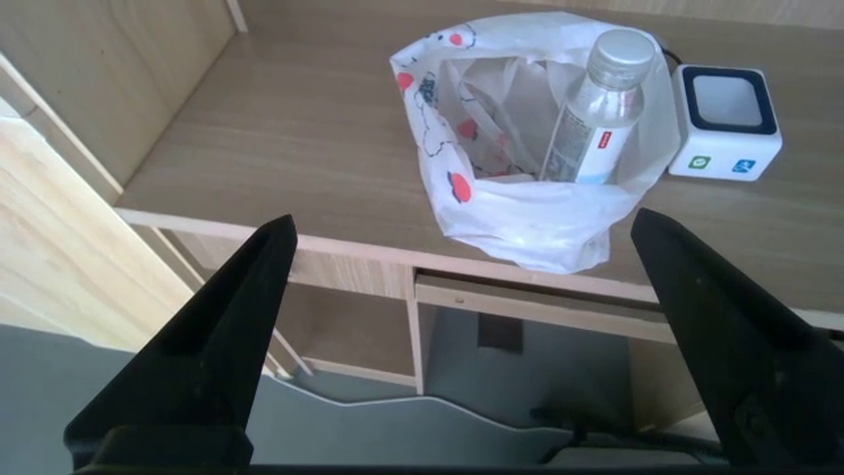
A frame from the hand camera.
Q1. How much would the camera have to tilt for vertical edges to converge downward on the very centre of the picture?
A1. 34 degrees

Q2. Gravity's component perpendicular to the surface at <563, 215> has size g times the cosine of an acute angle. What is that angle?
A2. 74 degrees

